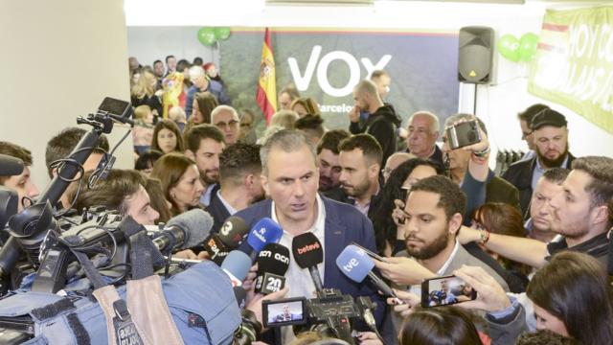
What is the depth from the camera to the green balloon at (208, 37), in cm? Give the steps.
Edges: (197, 36), (216, 36)
True size across the view ≈ 29.8 cm
Apparent size = 216 - 197 = 19 px
Focal length ≈ 680 px
Distance from the camera = focal length × true size / apparent size = 680 × 29.8 / 19 = 1066.5 cm
